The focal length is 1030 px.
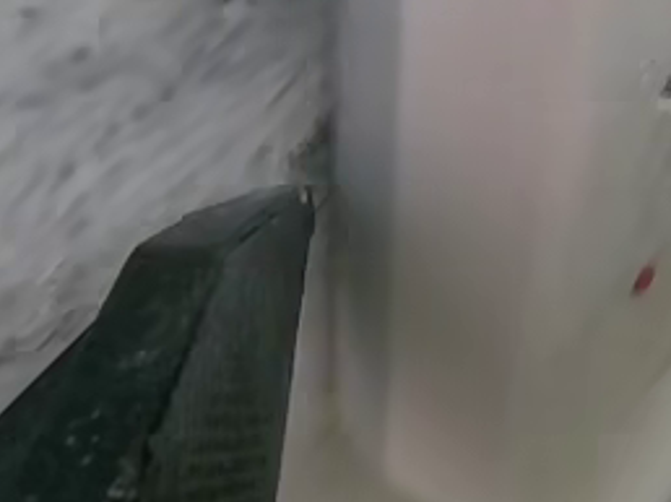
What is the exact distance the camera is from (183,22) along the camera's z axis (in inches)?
3.51

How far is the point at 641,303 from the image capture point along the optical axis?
12.1 cm

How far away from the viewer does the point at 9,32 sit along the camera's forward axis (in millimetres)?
80

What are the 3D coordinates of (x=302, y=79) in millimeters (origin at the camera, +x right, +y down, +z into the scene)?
(-3, -17, 101)

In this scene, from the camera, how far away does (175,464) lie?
6.9cm

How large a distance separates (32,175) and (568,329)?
53 mm

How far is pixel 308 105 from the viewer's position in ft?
0.339

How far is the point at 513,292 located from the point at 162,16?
0.136ft

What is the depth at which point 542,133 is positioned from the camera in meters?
0.089

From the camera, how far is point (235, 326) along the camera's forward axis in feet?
0.256

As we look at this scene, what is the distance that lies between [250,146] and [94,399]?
3.8 centimetres

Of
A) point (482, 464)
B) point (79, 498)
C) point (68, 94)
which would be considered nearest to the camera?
point (79, 498)

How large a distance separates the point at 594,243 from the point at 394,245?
0.79 inches

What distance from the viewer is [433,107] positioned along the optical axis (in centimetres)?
9.3

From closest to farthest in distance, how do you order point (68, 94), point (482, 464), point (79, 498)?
point (79, 498), point (68, 94), point (482, 464)

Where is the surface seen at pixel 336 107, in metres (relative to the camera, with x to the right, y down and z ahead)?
(0.000, -0.015, 0.104)

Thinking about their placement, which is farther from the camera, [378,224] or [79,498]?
[378,224]

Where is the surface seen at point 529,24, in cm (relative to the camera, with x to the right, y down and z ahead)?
(1.6, -1.9, 8.2)

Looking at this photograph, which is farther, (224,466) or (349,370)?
(349,370)

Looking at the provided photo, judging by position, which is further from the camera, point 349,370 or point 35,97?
point 349,370

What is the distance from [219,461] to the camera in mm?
76

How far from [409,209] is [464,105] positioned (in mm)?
14

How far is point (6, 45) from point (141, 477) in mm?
35
